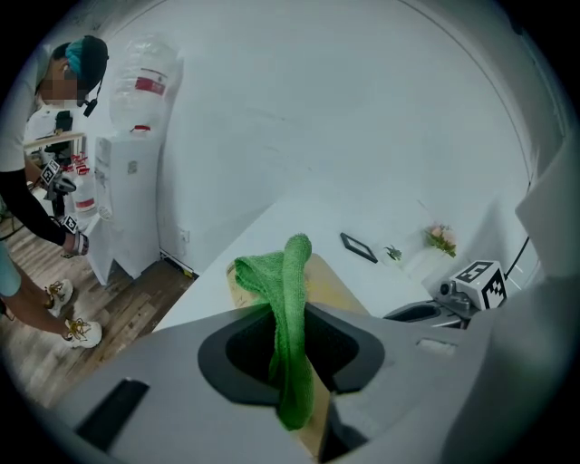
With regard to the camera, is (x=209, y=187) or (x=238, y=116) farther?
(x=209, y=187)

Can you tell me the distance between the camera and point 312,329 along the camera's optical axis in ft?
0.27

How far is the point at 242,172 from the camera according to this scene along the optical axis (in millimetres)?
529

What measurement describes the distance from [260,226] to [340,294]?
0.25 meters

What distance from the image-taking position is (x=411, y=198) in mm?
466

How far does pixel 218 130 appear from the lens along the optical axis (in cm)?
46.5

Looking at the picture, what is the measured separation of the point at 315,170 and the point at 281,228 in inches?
10.93

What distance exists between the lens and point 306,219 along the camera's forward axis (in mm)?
537

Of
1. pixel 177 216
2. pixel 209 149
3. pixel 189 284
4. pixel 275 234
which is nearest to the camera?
pixel 275 234

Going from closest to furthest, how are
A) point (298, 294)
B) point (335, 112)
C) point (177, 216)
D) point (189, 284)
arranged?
point (298, 294) < point (335, 112) < point (177, 216) < point (189, 284)

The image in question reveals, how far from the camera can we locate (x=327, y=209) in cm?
54.6

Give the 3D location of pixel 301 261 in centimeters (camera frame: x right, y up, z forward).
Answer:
(0.9, -2.2, 10.3)

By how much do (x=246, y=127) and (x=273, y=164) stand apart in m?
0.19

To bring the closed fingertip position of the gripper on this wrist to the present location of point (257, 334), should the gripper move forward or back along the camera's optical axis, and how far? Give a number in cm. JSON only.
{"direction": "back", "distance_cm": 3.6}

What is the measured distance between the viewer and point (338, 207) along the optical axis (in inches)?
21.03

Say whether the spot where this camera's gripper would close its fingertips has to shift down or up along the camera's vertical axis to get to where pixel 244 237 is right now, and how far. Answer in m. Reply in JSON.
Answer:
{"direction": "up", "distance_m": 0.043}

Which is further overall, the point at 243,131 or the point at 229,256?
the point at 243,131

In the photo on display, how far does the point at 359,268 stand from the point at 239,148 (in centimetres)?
62.9

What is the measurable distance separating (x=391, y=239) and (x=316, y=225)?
373mm

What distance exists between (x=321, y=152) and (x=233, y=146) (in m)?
0.36

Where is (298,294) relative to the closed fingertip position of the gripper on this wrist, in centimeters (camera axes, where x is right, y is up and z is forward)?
(-0.1, 0.8, -1.5)

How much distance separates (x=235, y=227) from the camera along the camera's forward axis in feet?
2.09

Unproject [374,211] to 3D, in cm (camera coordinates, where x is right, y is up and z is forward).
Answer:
(35.9, 9.0, 51.8)

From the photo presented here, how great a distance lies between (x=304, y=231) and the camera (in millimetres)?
440

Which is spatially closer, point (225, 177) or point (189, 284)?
point (225, 177)

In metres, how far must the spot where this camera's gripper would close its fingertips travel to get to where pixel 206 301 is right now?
0.12

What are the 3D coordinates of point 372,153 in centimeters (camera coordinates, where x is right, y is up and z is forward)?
(31.6, 30.1, 42.9)
